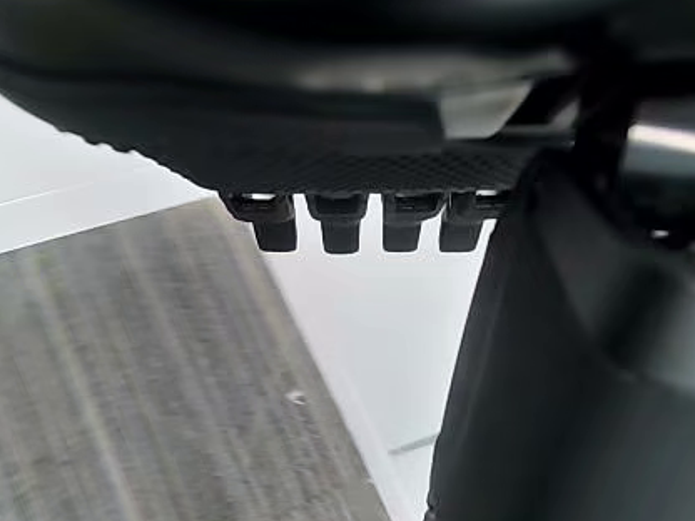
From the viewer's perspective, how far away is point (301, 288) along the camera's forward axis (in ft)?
2.069

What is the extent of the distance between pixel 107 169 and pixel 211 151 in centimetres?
59.4

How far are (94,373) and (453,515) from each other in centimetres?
64.5

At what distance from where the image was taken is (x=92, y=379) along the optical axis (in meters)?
0.600

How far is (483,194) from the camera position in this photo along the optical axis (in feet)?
0.303

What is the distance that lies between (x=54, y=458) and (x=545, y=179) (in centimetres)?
66.3

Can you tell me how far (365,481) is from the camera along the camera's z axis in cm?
61.6

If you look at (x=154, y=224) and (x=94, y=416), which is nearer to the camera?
(x=94, y=416)

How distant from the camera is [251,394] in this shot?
0.632 m

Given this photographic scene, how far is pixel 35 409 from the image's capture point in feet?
1.878

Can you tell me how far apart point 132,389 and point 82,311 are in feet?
0.393

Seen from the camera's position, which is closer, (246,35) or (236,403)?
(246,35)

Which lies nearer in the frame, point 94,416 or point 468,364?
point 468,364

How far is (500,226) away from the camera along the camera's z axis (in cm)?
5.4

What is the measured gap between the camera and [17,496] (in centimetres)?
53.0

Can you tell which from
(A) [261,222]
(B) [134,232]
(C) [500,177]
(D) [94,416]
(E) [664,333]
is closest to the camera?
(E) [664,333]

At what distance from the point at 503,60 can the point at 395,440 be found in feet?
1.643

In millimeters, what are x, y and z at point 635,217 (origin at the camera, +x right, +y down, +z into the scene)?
(25, -4, 44)

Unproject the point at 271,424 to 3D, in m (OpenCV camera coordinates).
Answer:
(-0.099, 0.212, 0.621)

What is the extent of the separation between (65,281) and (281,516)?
40.4 centimetres

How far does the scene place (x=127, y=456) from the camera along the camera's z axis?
22.47 inches

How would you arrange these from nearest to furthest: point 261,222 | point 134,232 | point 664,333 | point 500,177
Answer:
1. point 664,333
2. point 500,177
3. point 261,222
4. point 134,232

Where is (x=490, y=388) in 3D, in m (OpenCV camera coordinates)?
(0.015, 0.014, 0.051)
